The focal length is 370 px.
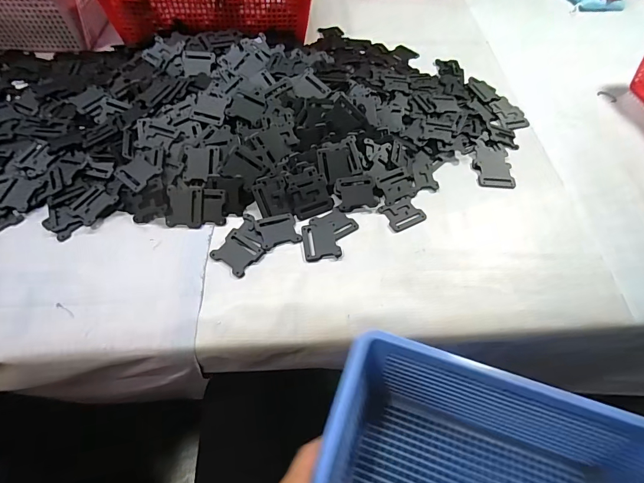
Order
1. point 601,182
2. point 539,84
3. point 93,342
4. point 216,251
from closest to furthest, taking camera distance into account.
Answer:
1. point 93,342
2. point 216,251
3. point 601,182
4. point 539,84

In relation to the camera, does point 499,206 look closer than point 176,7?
Yes

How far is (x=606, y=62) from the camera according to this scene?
727mm

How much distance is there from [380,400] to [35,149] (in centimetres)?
56.1

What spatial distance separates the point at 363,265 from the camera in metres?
0.435

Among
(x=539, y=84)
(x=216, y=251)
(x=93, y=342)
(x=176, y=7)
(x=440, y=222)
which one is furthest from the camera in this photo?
(x=539, y=84)

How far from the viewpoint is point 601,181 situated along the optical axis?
546 mm

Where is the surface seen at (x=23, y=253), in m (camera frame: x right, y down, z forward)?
(-0.346, 0.014, 0.427)

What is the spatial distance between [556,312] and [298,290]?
0.954 feet

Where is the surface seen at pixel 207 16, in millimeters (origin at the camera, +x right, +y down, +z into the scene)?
(-194, -382, 627)

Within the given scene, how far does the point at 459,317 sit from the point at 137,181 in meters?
0.411

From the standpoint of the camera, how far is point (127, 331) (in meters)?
0.377

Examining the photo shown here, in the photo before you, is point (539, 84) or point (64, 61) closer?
point (64, 61)

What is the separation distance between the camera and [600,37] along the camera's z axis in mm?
788

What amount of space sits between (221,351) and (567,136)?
24.41 inches

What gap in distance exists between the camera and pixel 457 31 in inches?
32.21

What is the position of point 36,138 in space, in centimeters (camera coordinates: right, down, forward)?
(-40.3, -14.6, 52.2)

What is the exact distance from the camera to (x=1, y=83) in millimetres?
612

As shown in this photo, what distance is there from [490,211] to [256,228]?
1.009 feet

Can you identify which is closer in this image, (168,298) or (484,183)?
(168,298)

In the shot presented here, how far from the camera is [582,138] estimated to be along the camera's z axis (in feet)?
1.989

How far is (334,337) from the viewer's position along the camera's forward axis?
0.385 metres

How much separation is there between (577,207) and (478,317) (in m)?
0.248
